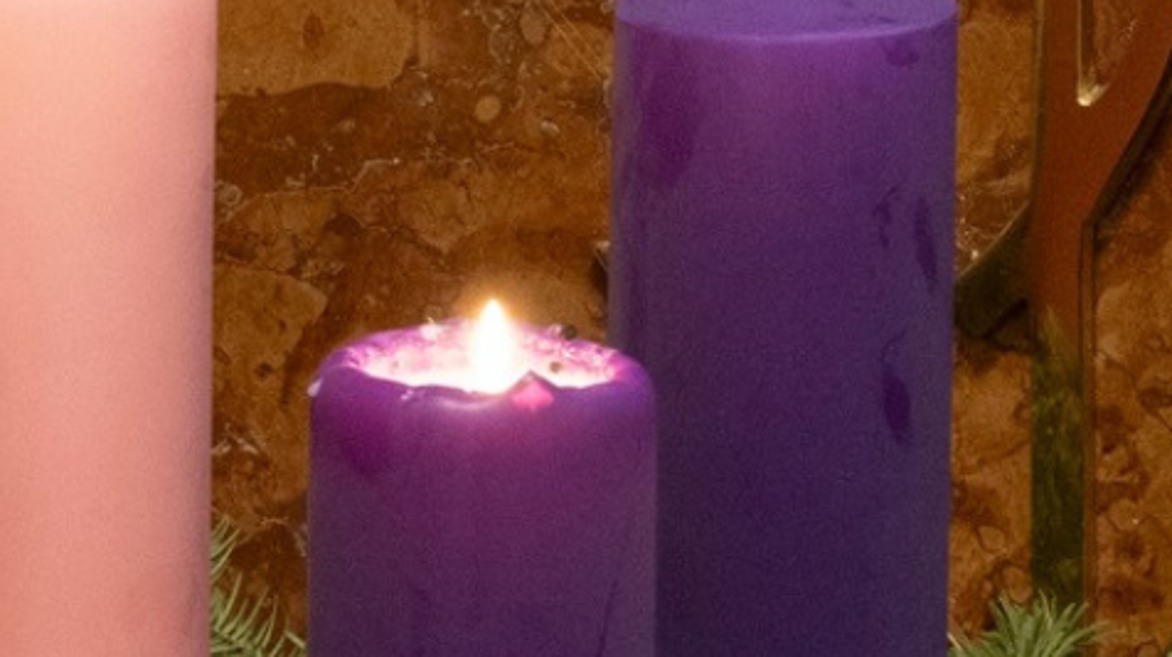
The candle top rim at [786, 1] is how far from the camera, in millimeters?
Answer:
Approximately 1419 mm
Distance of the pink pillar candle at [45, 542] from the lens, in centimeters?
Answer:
Approximately 130.5 cm
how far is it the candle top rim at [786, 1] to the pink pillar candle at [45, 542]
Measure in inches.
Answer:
Approximately 9.7 in
